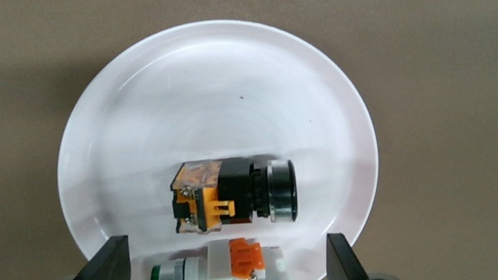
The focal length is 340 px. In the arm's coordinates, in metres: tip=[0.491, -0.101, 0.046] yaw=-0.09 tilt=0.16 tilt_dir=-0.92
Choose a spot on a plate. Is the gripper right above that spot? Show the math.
Plate: at (214, 88)
Spot straight below the gripper: (225, 221)
Gap right in the image ≈ -0.003 m
Gap up in the image ≈ 0.067 m
Image right, in the arm's axes = (cos(yaw), sin(yaw)) = (cos(-0.09), sin(-0.09)) = (0.996, -0.090)
Image up, in the arm's axes = (-sin(yaw), cos(yaw)) = (0.090, 0.996)
Move = gap right × image right + gap up × image up = -0.003 × (0.996, -0.090) + 0.067 × (0.090, 0.996) = (0.003, 0.067) m
Target = tip + move = (0.491, -0.101) + (0.003, 0.067) = (0.494, -0.034) m
Length of the move = √(0.003² + 0.067²) = 0.067 m
Lined up (within 0.02 m)? 0.067 ≥ 0.02, so no
